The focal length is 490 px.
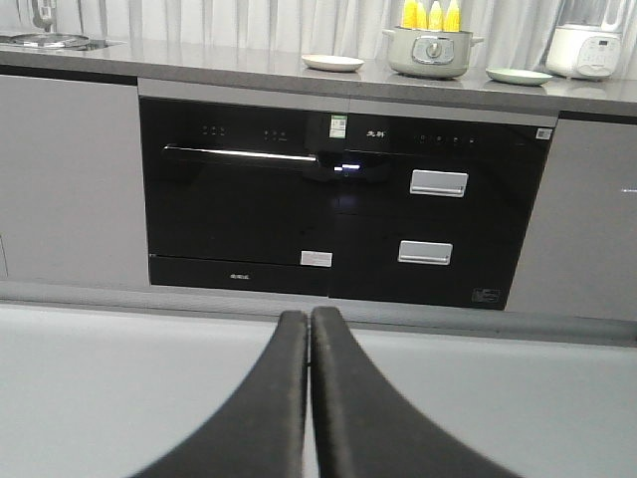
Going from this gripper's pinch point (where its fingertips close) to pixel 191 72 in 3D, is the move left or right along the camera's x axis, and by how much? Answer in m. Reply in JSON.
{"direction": "left", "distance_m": 0.315}

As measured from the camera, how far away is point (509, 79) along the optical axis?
149.4cm

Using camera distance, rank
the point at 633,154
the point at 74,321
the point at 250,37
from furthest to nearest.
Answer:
1. the point at 250,37
2. the point at 74,321
3. the point at 633,154

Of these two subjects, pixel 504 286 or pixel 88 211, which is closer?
pixel 88 211

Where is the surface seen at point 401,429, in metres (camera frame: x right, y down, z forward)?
(0.013, 0.029, 0.069)

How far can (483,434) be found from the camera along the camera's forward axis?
4.234 ft

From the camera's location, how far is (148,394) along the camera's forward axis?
4.357 feet

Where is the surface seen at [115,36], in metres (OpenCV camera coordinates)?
(-0.732, -0.703, 1.900)

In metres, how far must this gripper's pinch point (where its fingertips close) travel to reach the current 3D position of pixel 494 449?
1.341

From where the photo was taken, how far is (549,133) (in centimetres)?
141.0

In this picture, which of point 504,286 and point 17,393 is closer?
point 17,393

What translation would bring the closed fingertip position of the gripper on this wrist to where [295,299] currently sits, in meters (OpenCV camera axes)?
(-0.039, 0.241, 1.535)

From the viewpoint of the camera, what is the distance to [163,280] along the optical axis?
1.626m

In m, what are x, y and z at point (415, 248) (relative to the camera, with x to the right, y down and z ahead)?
(0.348, 0.094, 1.570)

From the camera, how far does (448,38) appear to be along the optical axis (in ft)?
4.614

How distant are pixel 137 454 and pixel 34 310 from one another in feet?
2.439

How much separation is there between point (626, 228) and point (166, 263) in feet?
4.747

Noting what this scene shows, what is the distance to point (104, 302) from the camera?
167.3cm

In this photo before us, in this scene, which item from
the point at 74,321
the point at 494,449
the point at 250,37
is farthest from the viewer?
the point at 250,37

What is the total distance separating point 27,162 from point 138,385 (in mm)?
726

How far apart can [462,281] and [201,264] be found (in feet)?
2.807

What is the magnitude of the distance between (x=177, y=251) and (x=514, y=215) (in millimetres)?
1059

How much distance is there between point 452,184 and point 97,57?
3.533 feet

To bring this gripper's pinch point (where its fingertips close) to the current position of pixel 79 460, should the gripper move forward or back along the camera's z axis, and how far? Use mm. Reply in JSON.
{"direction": "forward", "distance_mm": 1005}

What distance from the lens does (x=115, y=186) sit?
1486 mm

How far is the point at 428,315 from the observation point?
5.528 ft
